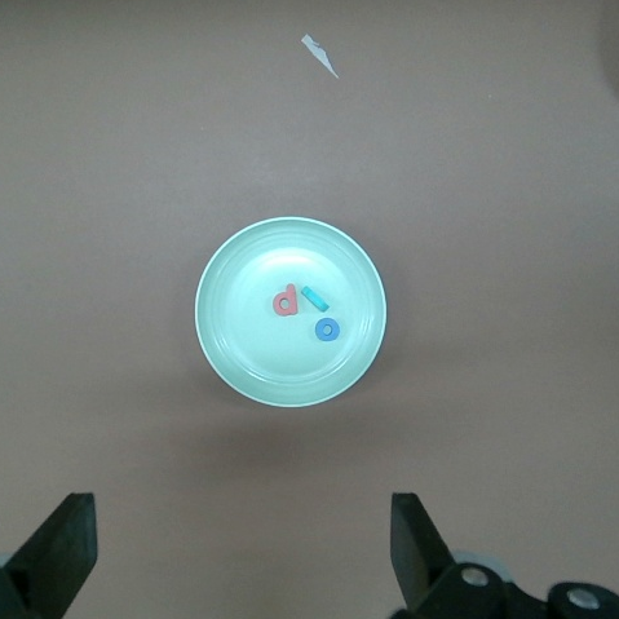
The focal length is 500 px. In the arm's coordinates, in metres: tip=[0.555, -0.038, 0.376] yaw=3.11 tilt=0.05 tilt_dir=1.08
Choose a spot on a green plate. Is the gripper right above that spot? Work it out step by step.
Green plate: at (288, 346)
Going straight down, the gripper lands at: (275, 325)
Error right in the picture: about 0.014 m
Error up in the picture: about -0.024 m
Picture right, in the arm's axes = (cos(yaw), sin(yaw)) = (cos(3.11), sin(3.11)) = (-1.000, 0.032)
Picture up, in the arm's axes = (-sin(yaw), cos(yaw)) = (-0.032, -1.000)
Move = error right * picture right + error up * picture up = 0.014 * (-1.000, 0.032) + (-0.024) * (-0.032, -1.000) = (-0.013, 0.024) m
New position = tip + move = (0.555, -0.038) + (-0.013, 0.024) = (0.542, -0.014) m
Distance to move = sqrt((-0.013)^2 + 0.024^2) = 0.027 m
Lined up (within 0.02 m)? 0.027 >= 0.02, so no
